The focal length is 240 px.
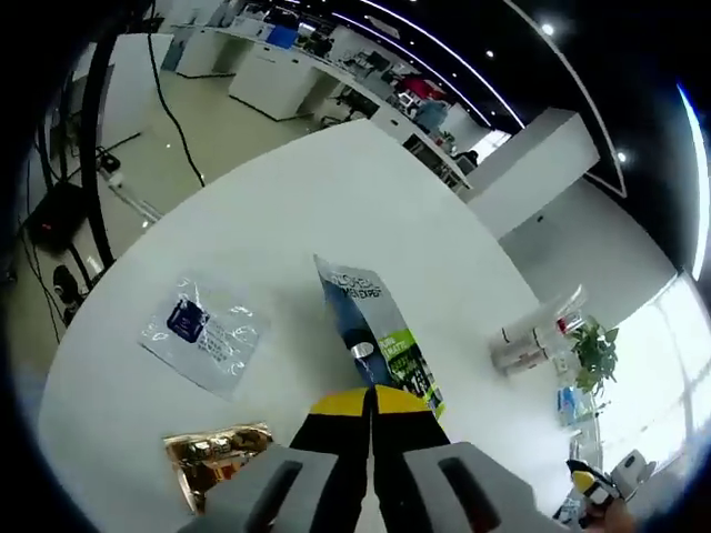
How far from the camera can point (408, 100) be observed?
3378mm

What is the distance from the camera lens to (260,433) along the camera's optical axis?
0.326 ft

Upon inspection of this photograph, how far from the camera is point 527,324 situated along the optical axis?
0.292 meters

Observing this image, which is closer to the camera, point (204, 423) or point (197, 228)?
point (204, 423)

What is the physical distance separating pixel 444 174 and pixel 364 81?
1.732m

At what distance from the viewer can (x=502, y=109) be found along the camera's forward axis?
3.420m

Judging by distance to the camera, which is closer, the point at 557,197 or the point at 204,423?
the point at 204,423

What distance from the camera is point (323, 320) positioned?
6.50 inches

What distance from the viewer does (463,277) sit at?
400mm

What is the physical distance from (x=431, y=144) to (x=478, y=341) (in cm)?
228.9

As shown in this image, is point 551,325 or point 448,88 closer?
point 551,325

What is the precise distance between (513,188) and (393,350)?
2.697m

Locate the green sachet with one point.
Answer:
[372, 334]

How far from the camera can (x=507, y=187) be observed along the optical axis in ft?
6.802

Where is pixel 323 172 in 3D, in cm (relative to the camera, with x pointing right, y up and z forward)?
(-5.4, 13.9, 27.6)

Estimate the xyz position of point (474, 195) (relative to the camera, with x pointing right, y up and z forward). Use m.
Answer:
(1.201, 0.941, 2.277)

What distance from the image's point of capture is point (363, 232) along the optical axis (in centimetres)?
25.7

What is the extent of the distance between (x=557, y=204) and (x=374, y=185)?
3.669 metres
